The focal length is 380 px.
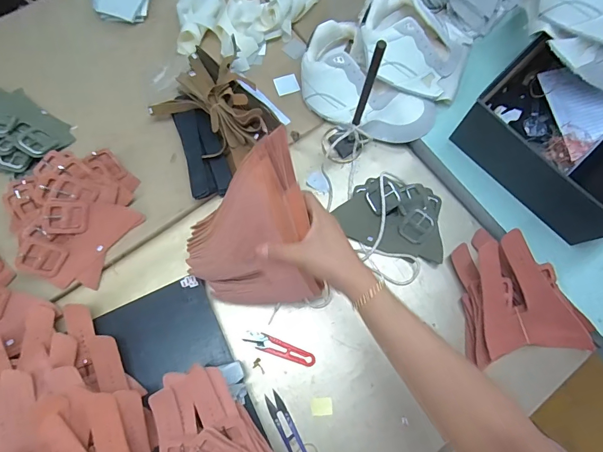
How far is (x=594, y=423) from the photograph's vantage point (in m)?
1.16

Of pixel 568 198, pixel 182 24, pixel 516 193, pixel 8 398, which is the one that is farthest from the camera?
pixel 182 24

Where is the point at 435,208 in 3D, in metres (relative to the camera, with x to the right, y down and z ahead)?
(0.202, -0.026, 0.568)

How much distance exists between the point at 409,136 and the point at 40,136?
57.6cm

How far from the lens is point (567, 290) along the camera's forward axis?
1.767ft

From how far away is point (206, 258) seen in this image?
484 mm

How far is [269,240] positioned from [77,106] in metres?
0.47

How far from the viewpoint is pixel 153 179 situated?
0.60 m

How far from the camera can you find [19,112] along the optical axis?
1.970ft

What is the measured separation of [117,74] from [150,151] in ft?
0.56

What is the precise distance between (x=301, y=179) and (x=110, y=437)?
0.42m

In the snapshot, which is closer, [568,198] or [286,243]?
[286,243]

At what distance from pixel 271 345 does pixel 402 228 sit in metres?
0.25

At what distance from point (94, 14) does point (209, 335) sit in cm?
61.5

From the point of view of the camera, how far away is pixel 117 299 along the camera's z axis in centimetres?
54.9

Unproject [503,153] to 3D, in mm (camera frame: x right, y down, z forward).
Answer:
(288, -104, 539)

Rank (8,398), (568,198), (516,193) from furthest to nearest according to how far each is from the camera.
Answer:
(516,193) > (568,198) > (8,398)

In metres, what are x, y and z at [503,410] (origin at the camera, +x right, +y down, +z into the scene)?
(0.180, 0.165, 0.337)

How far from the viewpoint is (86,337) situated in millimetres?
484

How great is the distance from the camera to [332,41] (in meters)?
0.66

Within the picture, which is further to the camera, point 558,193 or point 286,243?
point 558,193

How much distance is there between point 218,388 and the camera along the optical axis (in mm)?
439
